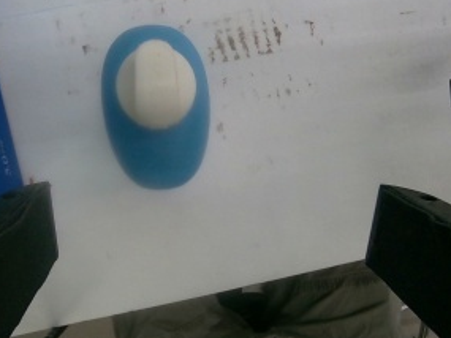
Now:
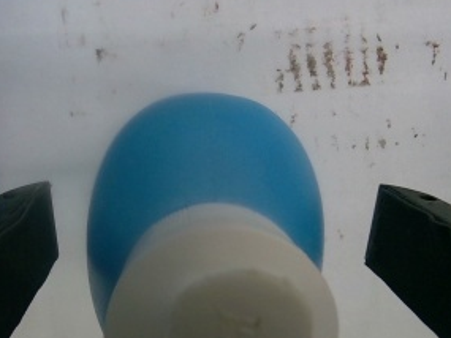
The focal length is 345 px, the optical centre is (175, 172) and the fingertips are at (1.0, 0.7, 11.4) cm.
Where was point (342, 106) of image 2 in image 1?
[257, 69]
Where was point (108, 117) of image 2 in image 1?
[95, 92]
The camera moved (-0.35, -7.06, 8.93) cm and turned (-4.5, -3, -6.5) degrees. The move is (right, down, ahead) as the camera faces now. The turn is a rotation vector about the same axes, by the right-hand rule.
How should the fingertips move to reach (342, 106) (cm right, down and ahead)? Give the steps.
Match in image 1: (257, 69)
Lens distortion: small
Corrected for the turn = (257, 69) rotated by (4.5, 3, 6.5) degrees = (292, 48)
Shift in y = 48 − 106 = -58 px
Pixels from centre = 48 − 172 = -124 px
Depth = (focal length × move down − pixels from centre × move ahead) / shift = (345 × (-7.06) − (-124) × 8.93) / (-58) = (-2435.7 − (-1107.32)) / (-58) = -1328.38 / (-58) = 22.9 cm
Right of the camera = (x − centre x) × depth / focal length = (342 − 175) × 22.9 / 345 = 11.1 cm
Down from the camera = (y − centre y) × depth / focal length = (106 − 172) × 22.9 / 345 = -4.4 cm
Offset = (right, down, depth) − fingertips = (11.1, -4.4, 22.9) − (1.0, 0.7, 11.4) = (10.1, -5.1, 11.5) cm
Between the fingers? no
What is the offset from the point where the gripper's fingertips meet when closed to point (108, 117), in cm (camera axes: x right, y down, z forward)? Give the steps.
Match in image 1: (95, 92)
Lens distortion: small
Corrected for the turn = (95, 92) rotated by (4.5, 3, 6.5) degrees = (123, 56)
Shift in y = 56 − 117 = -61 px
Pixels from centre = 56 − 172 = -116 px
Depth = (focal length × move down − pixels from centre × move ahead) / shift = (345 × (-7.06) − (-116) × 8.93) / (-61) = (-2435.7 − (-1035.88)) / (-61) = -1399.82 / (-61) = 22.9 cm
Right of the camera = (x − centre x) × depth / focal length = (108 − 175) × 22.9 / 345 = -4.4 cm
Down from the camera = (y − centre y) × depth / focal length = (117 − 172) × 22.9 / 345 = -3.7 cm
Offset = (right, down, depth) − fingertips = (-4.4, -3.7, 22.9) − (1.0, 0.7, 11.4) = (-5.4, -4.4, 11.5) cm
Between the fingers? no
